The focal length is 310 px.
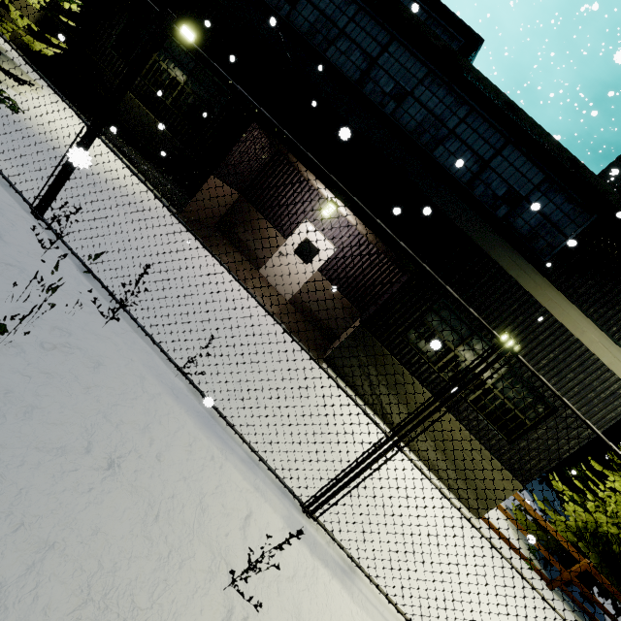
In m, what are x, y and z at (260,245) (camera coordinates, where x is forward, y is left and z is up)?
(10.94, 1.76, 2.27)

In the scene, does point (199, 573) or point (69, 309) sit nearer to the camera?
point (199, 573)

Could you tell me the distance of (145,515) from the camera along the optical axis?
2473mm

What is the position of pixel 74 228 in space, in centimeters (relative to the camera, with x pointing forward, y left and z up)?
(473, 360, 125)

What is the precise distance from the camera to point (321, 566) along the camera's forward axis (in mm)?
3375

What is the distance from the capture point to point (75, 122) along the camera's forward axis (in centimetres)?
856

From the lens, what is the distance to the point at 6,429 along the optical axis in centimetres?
222

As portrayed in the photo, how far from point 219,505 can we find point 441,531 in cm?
547

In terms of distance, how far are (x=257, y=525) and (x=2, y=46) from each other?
14061 millimetres

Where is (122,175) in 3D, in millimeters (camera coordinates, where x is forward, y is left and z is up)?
(8203, 4960, 3576)

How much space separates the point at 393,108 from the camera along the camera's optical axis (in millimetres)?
8000

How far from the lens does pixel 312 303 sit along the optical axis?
10773 millimetres

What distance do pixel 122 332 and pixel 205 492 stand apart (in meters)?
2.13

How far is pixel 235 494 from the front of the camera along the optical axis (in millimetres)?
3250

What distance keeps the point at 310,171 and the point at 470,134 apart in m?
4.08

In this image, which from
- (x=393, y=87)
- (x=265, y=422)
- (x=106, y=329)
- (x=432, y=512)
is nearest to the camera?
(x=106, y=329)

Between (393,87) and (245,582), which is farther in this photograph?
(393,87)

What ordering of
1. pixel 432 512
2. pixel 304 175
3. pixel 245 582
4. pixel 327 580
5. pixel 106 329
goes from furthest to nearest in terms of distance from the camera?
pixel 304 175, pixel 432 512, pixel 106 329, pixel 327 580, pixel 245 582

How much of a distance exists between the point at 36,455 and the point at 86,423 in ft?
1.46

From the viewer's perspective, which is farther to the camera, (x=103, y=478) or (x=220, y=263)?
(x=220, y=263)

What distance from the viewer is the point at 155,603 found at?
6.91 feet

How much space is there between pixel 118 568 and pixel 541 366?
909 centimetres

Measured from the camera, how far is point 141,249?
5809 mm
